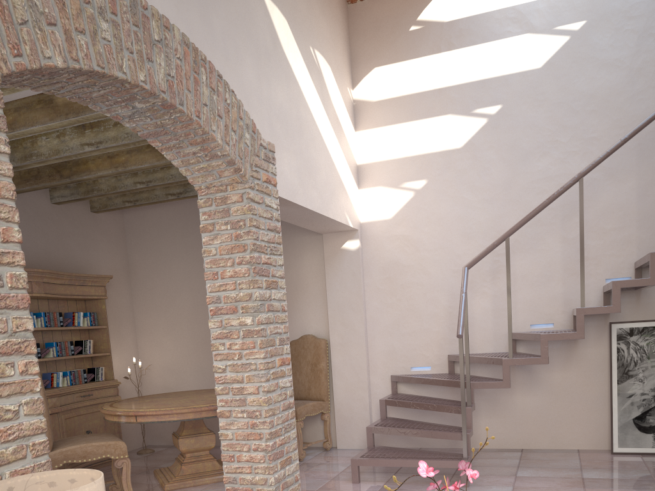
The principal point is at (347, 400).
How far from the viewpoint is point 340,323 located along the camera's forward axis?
5986mm

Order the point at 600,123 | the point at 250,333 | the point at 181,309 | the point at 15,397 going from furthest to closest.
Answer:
the point at 181,309, the point at 600,123, the point at 250,333, the point at 15,397

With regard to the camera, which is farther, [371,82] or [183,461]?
[371,82]

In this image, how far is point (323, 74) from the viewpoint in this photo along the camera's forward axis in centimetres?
497

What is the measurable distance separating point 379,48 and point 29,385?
4994 mm

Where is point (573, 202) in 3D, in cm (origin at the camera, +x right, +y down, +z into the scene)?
(202, -176, 518)

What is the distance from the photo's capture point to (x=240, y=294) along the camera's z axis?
12.6 ft

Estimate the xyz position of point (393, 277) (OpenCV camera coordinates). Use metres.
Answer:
(0.47, -1.23, 5.82)

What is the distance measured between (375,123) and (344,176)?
2.41 feet

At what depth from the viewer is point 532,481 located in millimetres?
4500

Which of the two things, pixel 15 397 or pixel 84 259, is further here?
pixel 84 259

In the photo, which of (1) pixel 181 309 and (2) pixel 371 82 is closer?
(2) pixel 371 82

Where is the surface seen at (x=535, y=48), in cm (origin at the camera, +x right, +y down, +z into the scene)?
(166, -310, 511)

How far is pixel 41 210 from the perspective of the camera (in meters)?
5.72

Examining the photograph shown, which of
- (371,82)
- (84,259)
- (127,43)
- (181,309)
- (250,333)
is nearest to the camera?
(127,43)

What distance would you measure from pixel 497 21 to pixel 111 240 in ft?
14.9

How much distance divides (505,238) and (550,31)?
6.82 feet

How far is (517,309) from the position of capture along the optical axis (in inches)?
215

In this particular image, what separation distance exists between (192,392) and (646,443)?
13.8 ft

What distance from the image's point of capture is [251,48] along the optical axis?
3.79 metres

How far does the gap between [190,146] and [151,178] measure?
7.28 ft

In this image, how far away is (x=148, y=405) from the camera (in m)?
4.88

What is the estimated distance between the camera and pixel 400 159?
5.64m
